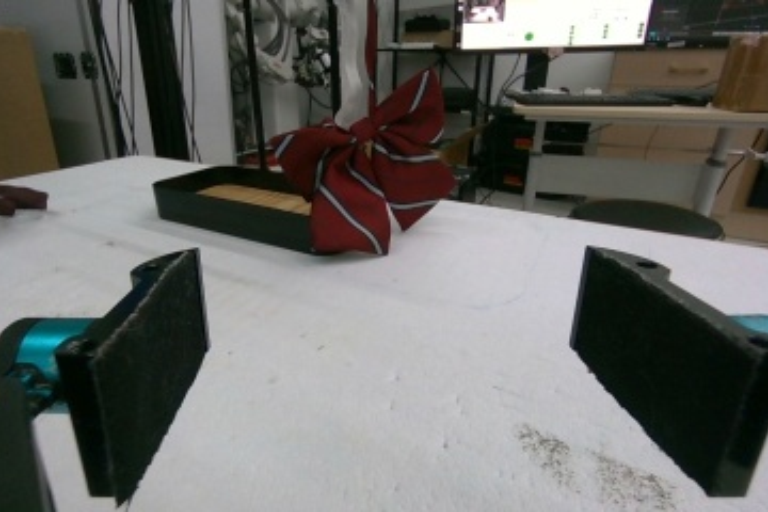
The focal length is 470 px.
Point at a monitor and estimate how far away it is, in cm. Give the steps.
Location: (515, 26)
Endpoints: (457, 25), (645, 25)
Apparent size = 645 − 457 = 188 px
Physical size ≈ 57.8 cm
Depth = focal length × physical size ÷ apparent size = 470 × 57.8 ÷ 188 = 144.5 cm
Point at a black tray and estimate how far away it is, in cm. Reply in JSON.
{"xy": [263, 225], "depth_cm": 35.6}
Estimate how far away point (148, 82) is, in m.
1.41
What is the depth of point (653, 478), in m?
0.16
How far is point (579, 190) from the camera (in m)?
1.77
